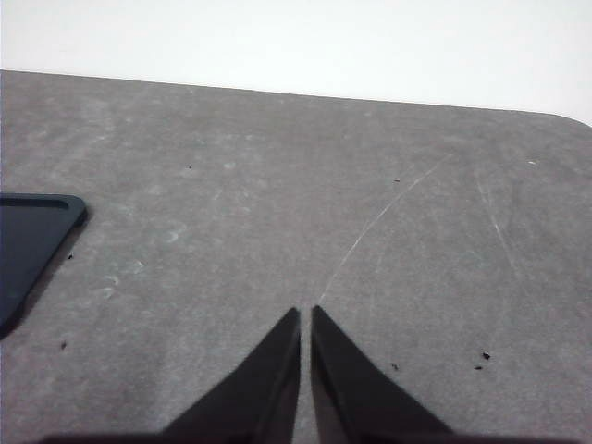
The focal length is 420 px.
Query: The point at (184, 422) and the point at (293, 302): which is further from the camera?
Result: The point at (293, 302).
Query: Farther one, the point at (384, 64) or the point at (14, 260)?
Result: The point at (384, 64).
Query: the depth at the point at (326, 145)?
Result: Approximately 52.3 cm.
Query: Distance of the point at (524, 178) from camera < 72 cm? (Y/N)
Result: Y.
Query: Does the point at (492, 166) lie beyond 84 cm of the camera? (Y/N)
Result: N.
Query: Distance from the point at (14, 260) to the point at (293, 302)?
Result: Approximately 19.9 cm.
